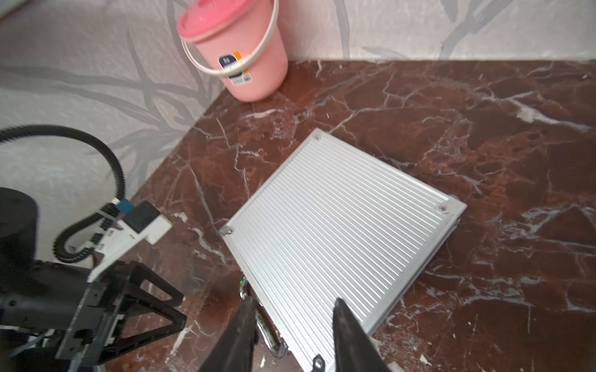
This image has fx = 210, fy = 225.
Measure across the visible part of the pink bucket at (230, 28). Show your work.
Physical size: about 22.7 cm
Opposite edges: (185, 50), (285, 50)
Size in pixels = 285 - 185 = 100 px
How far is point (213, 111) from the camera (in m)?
0.602
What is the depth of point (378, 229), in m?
0.216
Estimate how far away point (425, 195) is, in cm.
21.4
